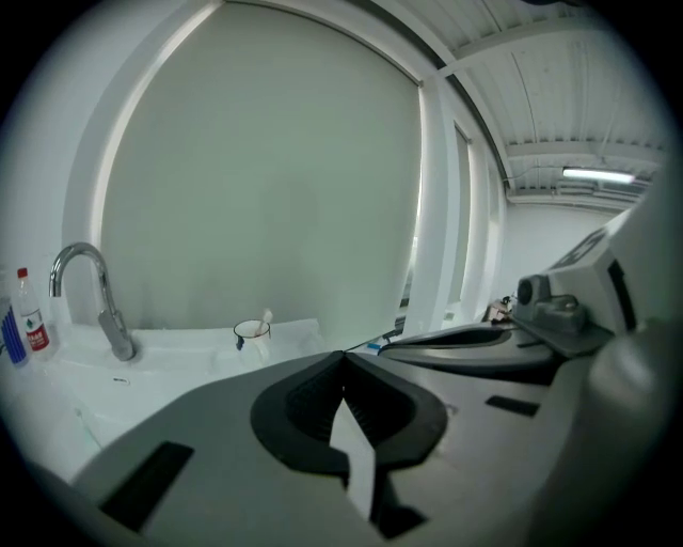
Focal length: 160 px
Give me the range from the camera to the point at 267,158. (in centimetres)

Around 48.9 centimetres.

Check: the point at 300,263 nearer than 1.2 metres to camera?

yes

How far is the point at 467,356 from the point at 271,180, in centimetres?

67.7 centimetres or so.

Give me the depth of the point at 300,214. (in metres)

Close to 0.605 metres.

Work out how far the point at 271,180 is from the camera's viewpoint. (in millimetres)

The depth is 517 millimetres.

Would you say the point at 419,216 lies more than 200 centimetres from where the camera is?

no

